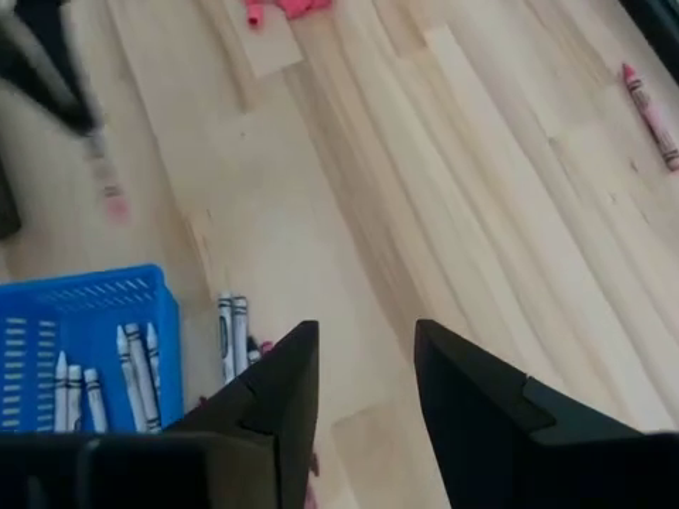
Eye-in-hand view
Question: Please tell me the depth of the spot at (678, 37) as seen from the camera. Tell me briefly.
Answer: Close to 349 millimeters.

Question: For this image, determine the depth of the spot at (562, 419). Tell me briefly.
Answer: The spot at (562, 419) sits about 62 millimeters away.

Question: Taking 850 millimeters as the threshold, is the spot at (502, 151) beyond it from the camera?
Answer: no

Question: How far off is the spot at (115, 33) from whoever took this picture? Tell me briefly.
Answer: Depth: 388 millimeters.

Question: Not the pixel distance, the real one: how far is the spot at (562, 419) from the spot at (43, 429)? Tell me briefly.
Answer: It comes to 337 millimeters.

